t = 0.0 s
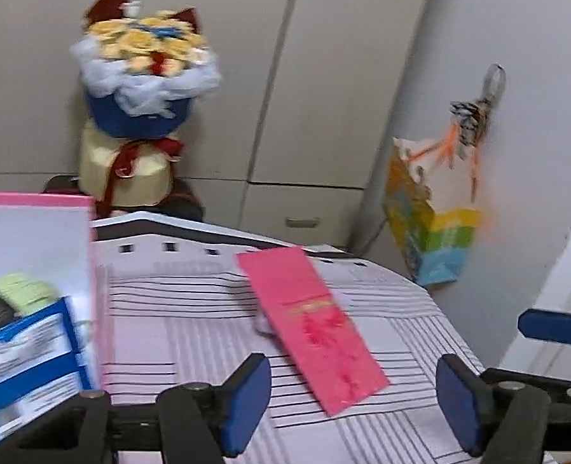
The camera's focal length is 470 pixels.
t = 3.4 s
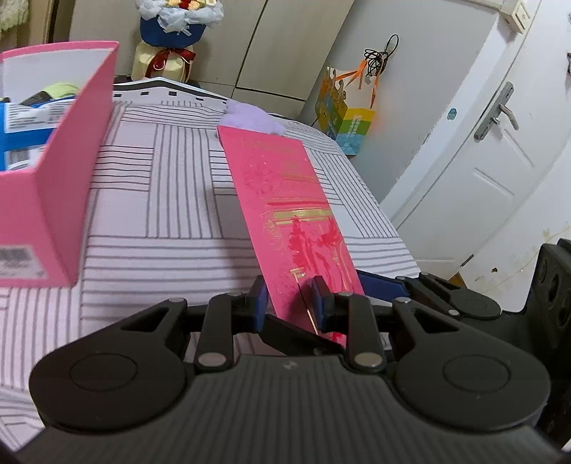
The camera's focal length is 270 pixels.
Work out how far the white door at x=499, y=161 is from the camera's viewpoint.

Roughly 28.5 inches

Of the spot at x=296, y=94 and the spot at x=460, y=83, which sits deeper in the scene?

The spot at x=296, y=94

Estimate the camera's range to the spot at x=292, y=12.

Roughly 31.3 inches

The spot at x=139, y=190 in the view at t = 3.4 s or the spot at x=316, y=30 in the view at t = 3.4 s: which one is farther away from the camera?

The spot at x=316, y=30 in the view at t = 3.4 s

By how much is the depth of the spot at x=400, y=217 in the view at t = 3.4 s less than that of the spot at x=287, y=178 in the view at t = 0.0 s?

15.0 inches

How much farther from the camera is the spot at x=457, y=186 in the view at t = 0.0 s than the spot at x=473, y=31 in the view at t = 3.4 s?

17.6 inches

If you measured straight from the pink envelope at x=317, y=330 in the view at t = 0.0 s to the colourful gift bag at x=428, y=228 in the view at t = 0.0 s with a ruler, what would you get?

Roughly 18.8 inches

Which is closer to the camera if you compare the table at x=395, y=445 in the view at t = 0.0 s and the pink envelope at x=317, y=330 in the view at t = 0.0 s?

The table

